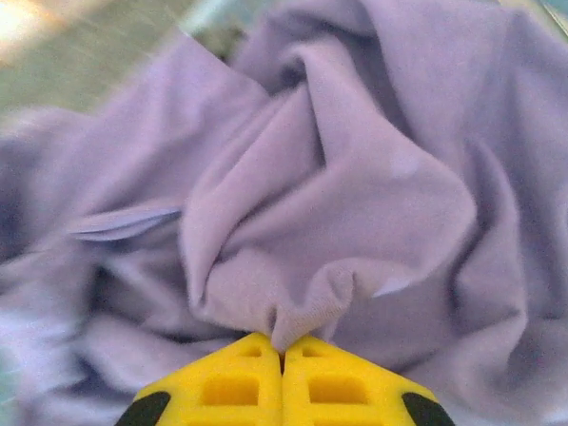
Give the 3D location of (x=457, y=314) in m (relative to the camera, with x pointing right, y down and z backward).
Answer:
(0.065, 0.038, -0.139)

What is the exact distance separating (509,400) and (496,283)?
1.54 inches

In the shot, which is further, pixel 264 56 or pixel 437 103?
pixel 264 56

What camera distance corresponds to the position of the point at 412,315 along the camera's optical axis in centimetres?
13.4

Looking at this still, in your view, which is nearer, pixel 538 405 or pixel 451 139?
pixel 538 405

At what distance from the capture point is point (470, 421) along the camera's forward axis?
0.118m

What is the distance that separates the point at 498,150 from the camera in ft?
0.486

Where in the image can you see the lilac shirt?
(358, 177)

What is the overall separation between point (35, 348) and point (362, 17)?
0.180 metres

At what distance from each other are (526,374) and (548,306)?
0.096ft

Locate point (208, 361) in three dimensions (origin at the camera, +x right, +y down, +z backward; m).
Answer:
(-0.015, 0.030, -0.075)

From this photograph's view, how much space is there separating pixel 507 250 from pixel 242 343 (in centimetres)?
11.0

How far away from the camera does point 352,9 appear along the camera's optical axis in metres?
0.157

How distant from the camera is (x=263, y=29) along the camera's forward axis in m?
0.171

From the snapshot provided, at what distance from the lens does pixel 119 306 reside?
13.8 centimetres

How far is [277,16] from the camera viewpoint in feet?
0.549

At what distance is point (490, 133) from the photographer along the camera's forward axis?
14.9 centimetres

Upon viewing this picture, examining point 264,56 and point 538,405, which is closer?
point 538,405
